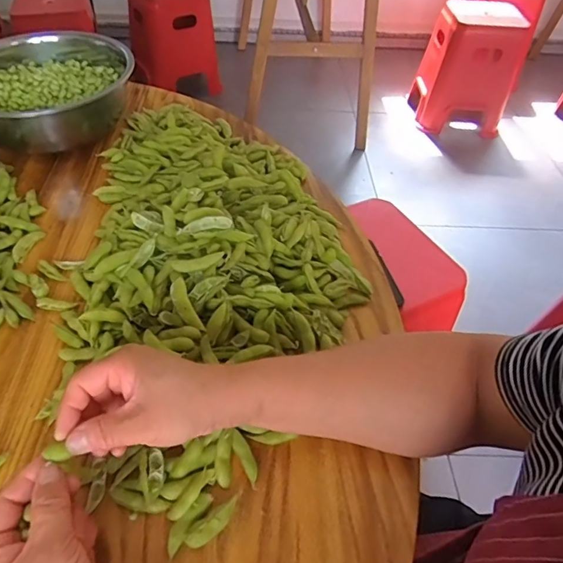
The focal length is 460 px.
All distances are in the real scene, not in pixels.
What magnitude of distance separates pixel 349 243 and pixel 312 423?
258 mm

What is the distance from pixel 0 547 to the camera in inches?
10.89

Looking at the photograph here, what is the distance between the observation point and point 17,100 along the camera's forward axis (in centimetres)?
61.4

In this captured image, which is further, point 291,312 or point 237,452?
point 291,312

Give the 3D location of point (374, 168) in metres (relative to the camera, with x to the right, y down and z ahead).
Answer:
(0.429, -0.527, 2.154)

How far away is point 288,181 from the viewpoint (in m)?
0.60

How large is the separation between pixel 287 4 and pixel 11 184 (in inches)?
96.28

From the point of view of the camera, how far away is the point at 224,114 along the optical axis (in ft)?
2.43

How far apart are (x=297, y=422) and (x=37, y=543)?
0.18m

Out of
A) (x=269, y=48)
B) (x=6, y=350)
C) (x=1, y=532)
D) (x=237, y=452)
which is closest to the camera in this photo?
(x=1, y=532)

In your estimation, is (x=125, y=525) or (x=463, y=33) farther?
(x=463, y=33)

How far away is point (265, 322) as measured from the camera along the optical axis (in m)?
0.45

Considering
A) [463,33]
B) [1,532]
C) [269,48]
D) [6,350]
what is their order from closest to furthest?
[1,532] → [6,350] → [269,48] → [463,33]

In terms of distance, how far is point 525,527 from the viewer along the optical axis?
0.27m

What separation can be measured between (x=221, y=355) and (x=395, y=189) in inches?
71.79

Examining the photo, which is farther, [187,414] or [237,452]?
[237,452]

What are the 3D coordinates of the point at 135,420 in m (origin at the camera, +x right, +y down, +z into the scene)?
(-0.099, 0.093, 0.314)

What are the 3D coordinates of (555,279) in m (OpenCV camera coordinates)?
(1.076, -0.014, 1.916)

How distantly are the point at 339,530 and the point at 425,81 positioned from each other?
2.64 m

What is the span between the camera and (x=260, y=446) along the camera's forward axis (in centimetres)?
39.9

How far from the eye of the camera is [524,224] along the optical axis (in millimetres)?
2011

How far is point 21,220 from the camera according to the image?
0.54 m

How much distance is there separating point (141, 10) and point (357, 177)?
4.122 feet
